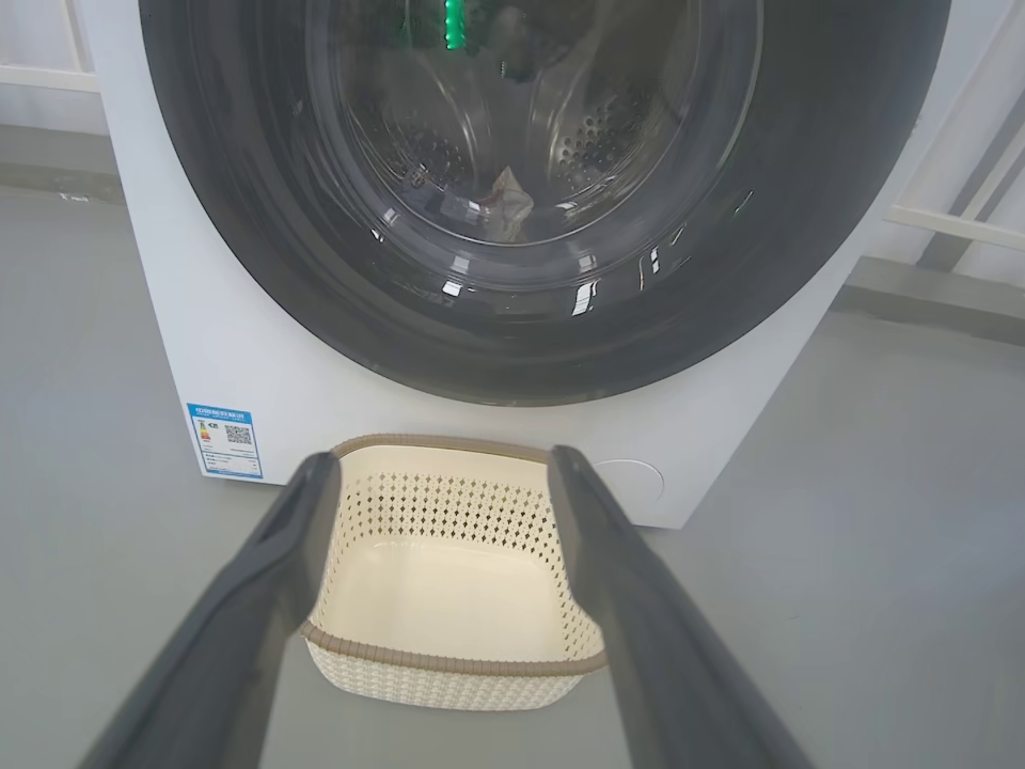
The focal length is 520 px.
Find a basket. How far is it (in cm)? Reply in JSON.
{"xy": [451, 628], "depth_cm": 50.7}
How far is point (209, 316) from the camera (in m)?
0.45
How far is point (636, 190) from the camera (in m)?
0.40
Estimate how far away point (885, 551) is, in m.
0.65
